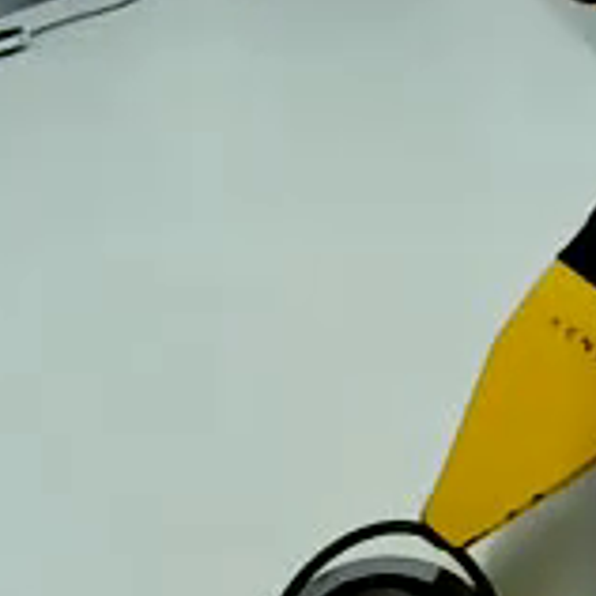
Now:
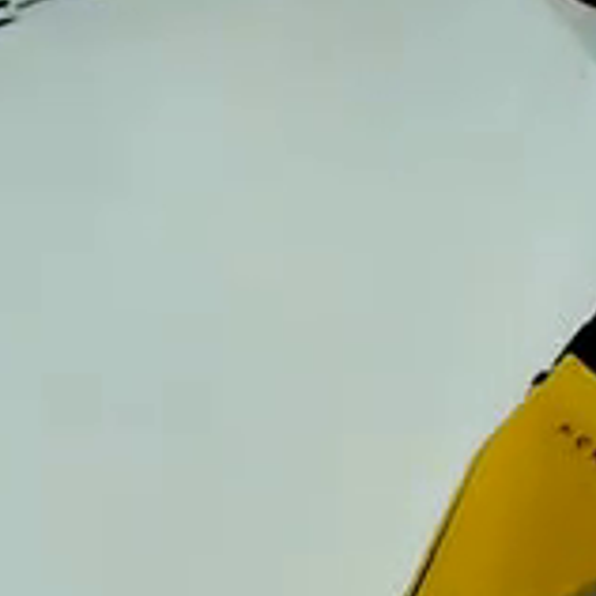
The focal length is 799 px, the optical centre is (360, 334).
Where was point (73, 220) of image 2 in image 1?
[98, 227]
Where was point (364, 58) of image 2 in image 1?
[367, 70]
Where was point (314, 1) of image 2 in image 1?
[319, 19]
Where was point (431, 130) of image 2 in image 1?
[433, 133]
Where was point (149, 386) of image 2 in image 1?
[175, 367]
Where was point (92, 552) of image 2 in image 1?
[127, 510]
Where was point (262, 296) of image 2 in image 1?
[277, 285]
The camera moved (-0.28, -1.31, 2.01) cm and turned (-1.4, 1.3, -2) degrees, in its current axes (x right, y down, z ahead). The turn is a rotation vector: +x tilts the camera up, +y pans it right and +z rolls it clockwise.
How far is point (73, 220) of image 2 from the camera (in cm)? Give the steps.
Same point in image 1: (98, 227)
Lens distortion: too large to triangulate
Depth ≈ 32.3 cm
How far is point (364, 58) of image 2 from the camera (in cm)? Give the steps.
Same point in image 1: (367, 70)
Lens distortion: too large to triangulate
Depth ≈ 49.7 cm
